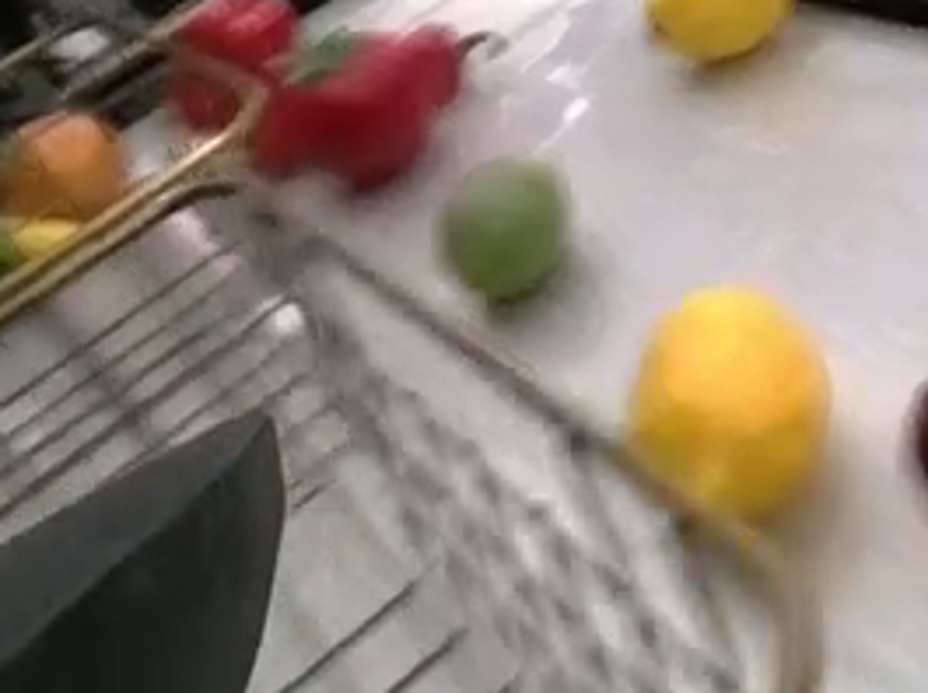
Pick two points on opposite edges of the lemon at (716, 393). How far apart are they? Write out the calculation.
Physical size ≈ 4.5 cm
Opposite edges: (643, 369), (823, 429)
Size in the image = √((823 - 643)² + (429 - 369)²) = 190 px
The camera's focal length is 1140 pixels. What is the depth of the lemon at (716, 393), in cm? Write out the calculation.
Distance from the camera = focal length × physical size / size in the image = 1140 × 4.5 / 190 = 27.0 cm
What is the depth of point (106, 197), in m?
0.590
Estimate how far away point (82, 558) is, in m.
0.075
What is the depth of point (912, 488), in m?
0.279
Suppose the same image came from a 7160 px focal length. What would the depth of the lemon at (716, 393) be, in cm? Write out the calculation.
Distance from the camera = focal length × physical size / size in the image = 7160 × 4.5 / 190 = 169.6 cm
